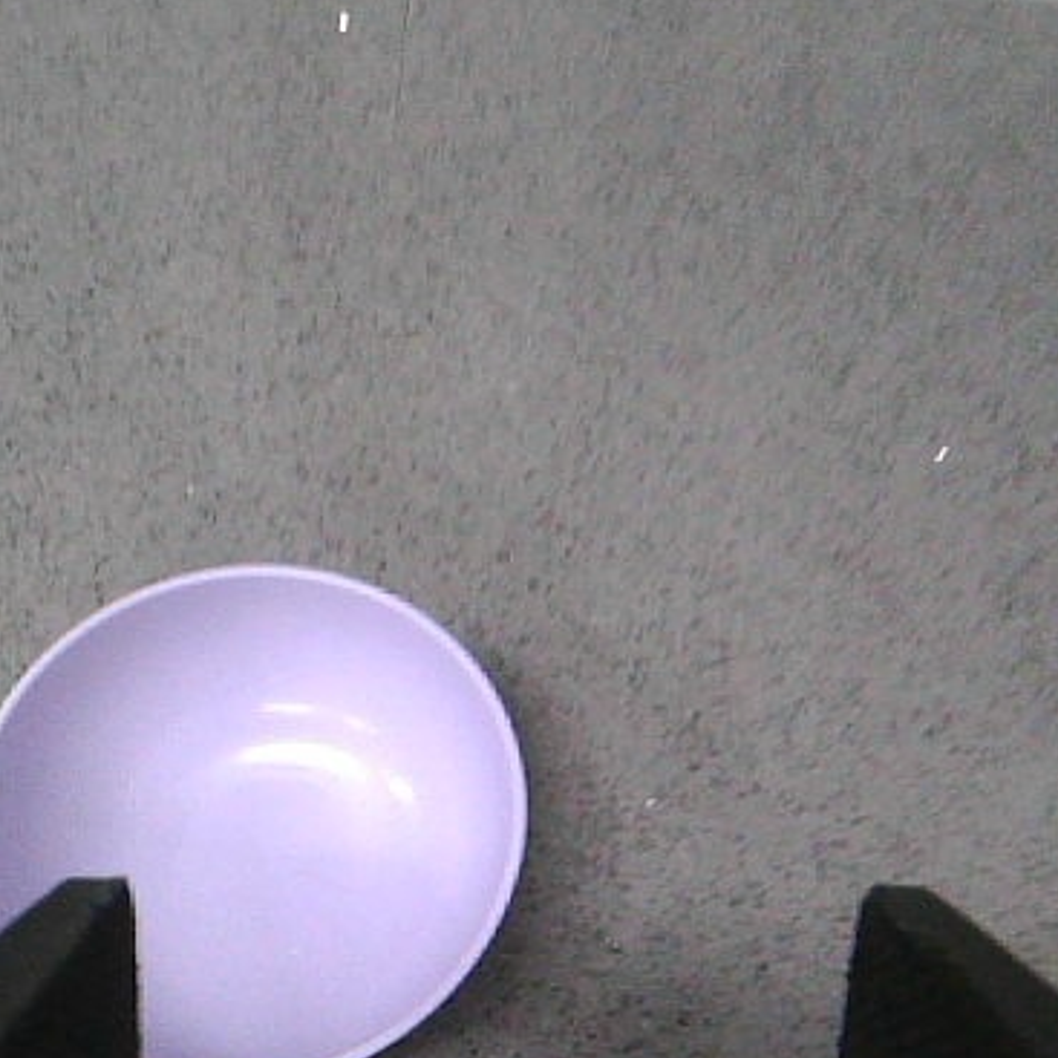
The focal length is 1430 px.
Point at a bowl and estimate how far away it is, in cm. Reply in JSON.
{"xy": [258, 742], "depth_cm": 40.0}
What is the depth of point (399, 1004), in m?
0.342
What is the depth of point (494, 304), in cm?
50.4
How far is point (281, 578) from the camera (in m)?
0.378
